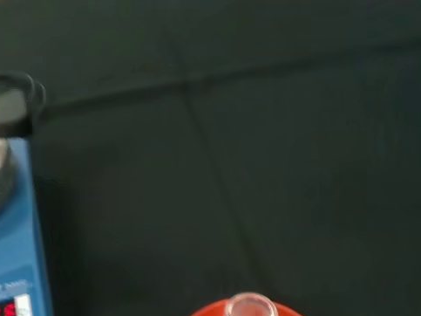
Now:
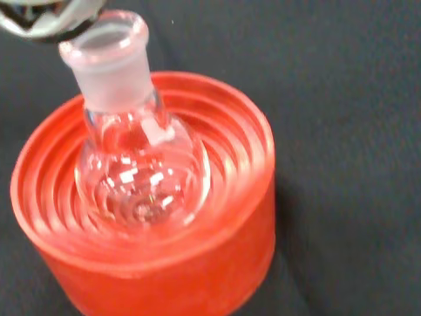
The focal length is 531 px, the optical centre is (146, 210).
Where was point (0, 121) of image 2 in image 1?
[122, 286]
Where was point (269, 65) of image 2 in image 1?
[322, 273]
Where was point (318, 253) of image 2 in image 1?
out of view
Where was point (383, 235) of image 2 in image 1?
out of view
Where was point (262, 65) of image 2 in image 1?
[317, 272]
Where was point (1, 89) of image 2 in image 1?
[121, 256]
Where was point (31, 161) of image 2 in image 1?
out of view
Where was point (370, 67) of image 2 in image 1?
[394, 290]
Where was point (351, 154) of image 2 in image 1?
out of view
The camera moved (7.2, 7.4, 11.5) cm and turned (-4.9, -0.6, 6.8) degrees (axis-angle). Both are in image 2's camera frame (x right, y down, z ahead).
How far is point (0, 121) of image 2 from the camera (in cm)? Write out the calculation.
Match in image 1: (122, 286)
Lens distortion: small
Without the rotation = (122, 286) rotated by (4.9, 0.6, -6.8) degrees = (134, 242)
Parallax in x = 134 - 0 = 134 px
Pixels from centre = 134 - 146 = -12 px
Depth = (focal length · move right - pixels from centre · move ahead) / parallax = (531 · 7.2 - (-12) · 11.5) / 134 = (3823.2 - (-138)) / 134 = 3961.2 / 134 = 29.6 cm
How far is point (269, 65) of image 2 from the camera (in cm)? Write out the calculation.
Match in image 1: (322, 273)
Lens distortion: small
Without the rotation = (322, 273) rotated by (4.9, 0.6, -6.8) degrees = (331, 206)
Parallax in y = 206 - 65 = 141 px
Pixels from centre = 206 - 210 = -4 px
Depth = (focal length · move down - pixels from centre · move ahead) / parallax = (531 · 7.4 - (-4) · 11.5) / 141 = (3929.4 - (-46)) / 141 = 3975.4 / 141 = 28.2 cm
